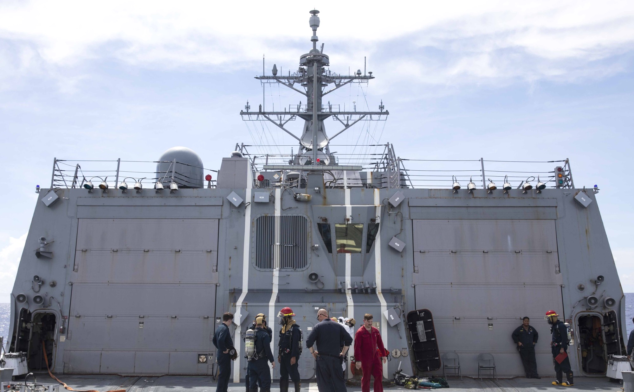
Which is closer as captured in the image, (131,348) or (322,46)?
(131,348)

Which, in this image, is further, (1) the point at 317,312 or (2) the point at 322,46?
(2) the point at 322,46

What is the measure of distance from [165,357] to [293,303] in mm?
3044

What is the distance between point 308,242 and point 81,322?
5.31m

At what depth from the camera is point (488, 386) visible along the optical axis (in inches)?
408

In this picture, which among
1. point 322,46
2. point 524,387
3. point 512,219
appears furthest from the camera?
point 322,46

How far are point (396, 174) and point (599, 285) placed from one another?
5151 mm

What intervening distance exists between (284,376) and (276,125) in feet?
39.2

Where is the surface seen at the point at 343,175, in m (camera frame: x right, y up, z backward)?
(0.86, 0.68, -17.42)

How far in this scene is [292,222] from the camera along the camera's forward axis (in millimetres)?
12047

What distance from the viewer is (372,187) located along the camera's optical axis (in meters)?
12.8

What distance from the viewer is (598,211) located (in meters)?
12.3

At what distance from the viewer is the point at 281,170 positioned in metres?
13.1

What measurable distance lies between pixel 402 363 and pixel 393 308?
1109 mm

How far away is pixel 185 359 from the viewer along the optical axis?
1138cm

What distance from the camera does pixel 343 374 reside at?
26.3 ft

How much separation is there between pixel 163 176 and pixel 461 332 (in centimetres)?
814

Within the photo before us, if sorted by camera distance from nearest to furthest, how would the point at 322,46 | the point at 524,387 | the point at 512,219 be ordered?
the point at 524,387
the point at 512,219
the point at 322,46

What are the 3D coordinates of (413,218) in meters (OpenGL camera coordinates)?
(2.22, -0.53, -12.13)

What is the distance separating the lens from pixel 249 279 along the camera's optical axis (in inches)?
460

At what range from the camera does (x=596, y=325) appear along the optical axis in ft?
38.9

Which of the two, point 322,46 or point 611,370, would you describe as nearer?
point 611,370

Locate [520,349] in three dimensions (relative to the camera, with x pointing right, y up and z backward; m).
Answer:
(4.36, -3.31, -11.32)
